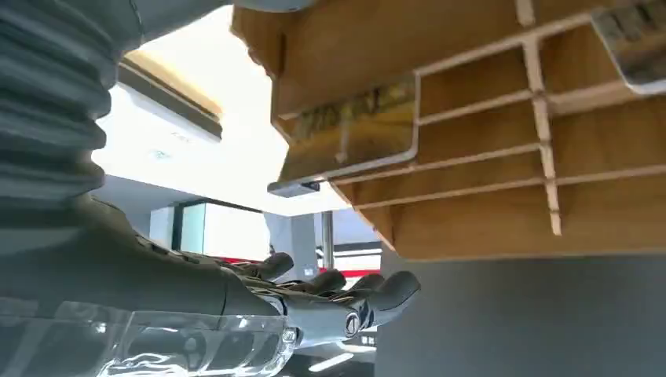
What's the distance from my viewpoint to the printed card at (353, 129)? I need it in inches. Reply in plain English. The printed card at (353, 129) sits 4.9 inches from the camera.
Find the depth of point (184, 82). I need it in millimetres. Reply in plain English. The estimated depth of point (184, 82) from the camera is 263 millimetres.
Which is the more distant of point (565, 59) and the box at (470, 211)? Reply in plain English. In this photo, of point (565, 59) and the box at (470, 211), the more distant one is the box at (470, 211).
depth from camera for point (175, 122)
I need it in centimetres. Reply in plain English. From the lens, point (175, 122) is about 27.3 centimetres away.
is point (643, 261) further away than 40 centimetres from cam No.
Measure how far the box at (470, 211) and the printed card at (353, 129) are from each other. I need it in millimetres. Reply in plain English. In the real scene, the box at (470, 211) and the printed card at (353, 129) are separated by 126 millimetres, point to point.
